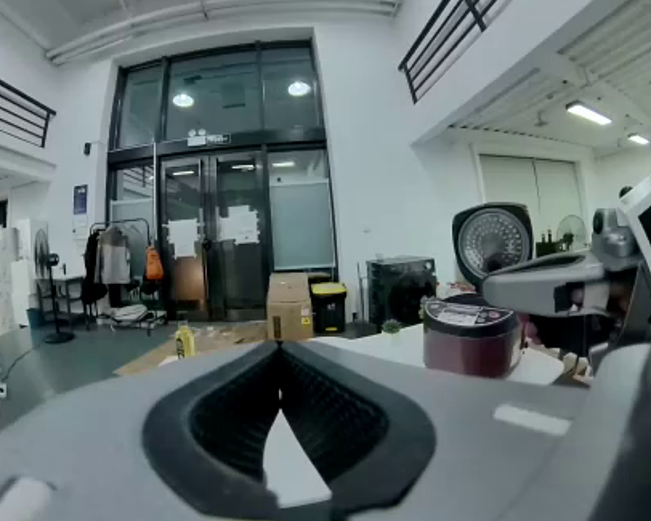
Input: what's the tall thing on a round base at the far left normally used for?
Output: blowing air to cool people
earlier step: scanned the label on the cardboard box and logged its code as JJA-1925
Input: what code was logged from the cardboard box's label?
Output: JJA-1925
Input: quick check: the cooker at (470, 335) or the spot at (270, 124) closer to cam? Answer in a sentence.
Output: The cooker at (470, 335) is closer to the camera.
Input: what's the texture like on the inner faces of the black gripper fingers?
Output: they're covered in a fine, bumpy grid-like texture.
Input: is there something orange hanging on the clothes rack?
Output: yes, an orange bag-like item
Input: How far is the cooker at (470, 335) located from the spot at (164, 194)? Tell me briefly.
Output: Estimated: 371 cm.
